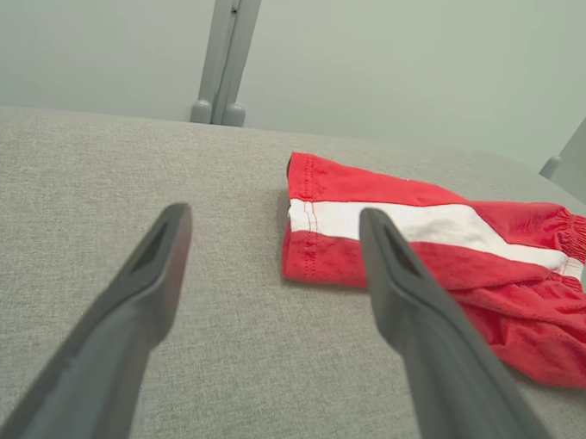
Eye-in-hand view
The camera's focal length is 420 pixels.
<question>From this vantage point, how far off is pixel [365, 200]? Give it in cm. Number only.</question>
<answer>30.0</answer>
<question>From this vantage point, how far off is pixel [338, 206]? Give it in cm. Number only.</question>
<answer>28.9</answer>
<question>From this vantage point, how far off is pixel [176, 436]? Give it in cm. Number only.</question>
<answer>18.7</answer>
